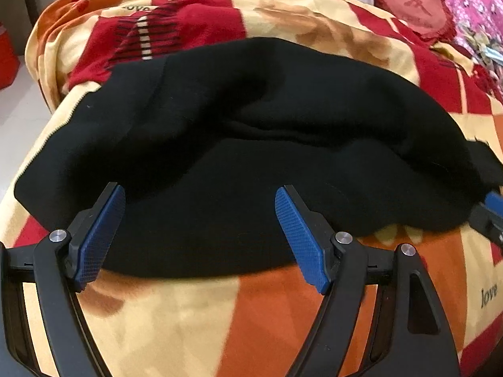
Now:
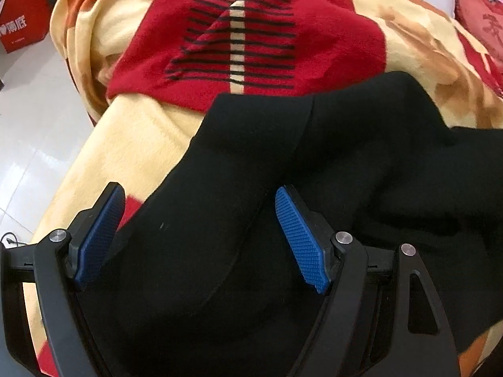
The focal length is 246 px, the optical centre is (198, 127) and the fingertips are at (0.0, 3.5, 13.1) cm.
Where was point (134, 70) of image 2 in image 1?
[83, 69]
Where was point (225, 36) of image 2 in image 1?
[136, 39]
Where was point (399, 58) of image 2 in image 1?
[254, 25]
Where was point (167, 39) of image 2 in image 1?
[104, 49]
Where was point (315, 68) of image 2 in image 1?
[194, 46]
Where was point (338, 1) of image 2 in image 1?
[216, 4]
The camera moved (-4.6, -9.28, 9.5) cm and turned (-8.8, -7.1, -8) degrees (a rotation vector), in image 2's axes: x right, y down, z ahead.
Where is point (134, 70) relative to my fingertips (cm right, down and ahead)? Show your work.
In image 1: (83, 69)
Lens distortion: too large to triangulate
Depth by eye ≈ 20.5 cm
Right of the camera ≈ -5.6 cm
Down from the camera ≈ -5.0 cm
From the fingertips = (right, down, depth) - fingertips = (-5.6, -5.0, 20.5) - (0.0, 3.5, 13.1) = (-5.6, -8.5, 7.4) cm
Between the fingers? no
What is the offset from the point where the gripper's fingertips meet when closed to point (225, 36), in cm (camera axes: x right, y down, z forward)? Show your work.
In image 1: (136, 39)
Lens distortion: too large to triangulate
Depth by eye ≈ 18.8 cm
Right of the camera ≈ 2.1 cm
Down from the camera ≈ -7.3 cm
From the fingertips = (right, down, depth) - fingertips = (2.1, -7.3, 18.8) - (0.0, 3.5, 13.1) = (2.1, -10.8, 5.7) cm
Between the fingers? no
